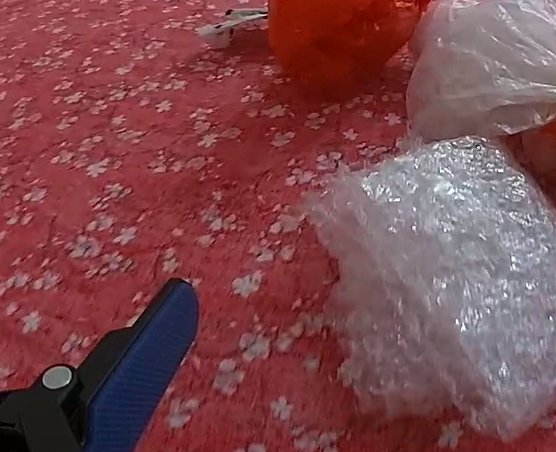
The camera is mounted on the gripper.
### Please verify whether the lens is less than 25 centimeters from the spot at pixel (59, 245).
Yep.

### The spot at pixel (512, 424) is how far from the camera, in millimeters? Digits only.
114

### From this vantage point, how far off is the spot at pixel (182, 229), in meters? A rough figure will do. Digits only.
0.20

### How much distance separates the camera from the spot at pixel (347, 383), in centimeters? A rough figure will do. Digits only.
15

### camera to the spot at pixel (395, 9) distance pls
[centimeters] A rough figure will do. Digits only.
21

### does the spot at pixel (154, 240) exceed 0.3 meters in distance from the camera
Nope.

